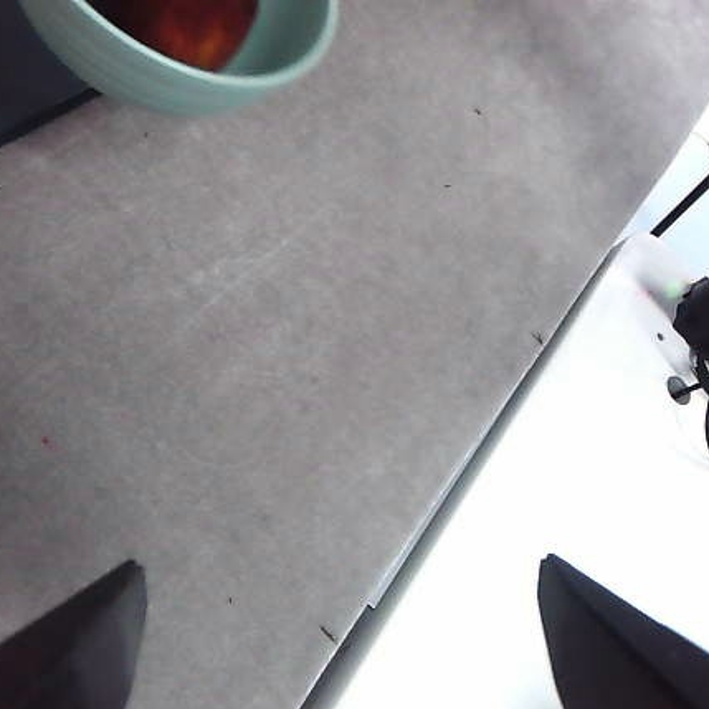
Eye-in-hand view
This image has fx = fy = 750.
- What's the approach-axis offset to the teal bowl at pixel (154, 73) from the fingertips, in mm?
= 194
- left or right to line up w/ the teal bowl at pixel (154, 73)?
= left
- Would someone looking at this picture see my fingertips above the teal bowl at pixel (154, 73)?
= no
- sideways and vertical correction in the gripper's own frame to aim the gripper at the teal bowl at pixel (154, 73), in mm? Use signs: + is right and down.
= (-70, -86)
